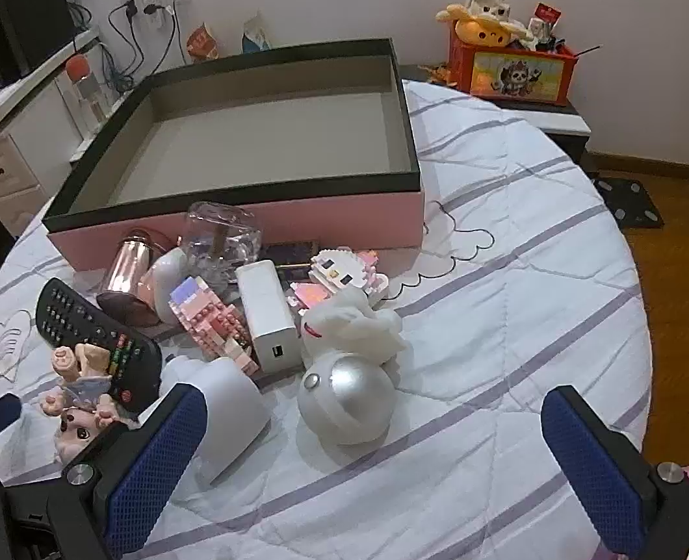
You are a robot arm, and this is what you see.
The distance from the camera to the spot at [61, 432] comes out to 0.17 m.
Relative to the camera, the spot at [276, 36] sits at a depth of 1.05 m.
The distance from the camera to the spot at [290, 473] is 0.18 m.
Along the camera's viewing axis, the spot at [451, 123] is 0.34 m out.
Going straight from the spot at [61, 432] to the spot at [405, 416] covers 0.19 m.
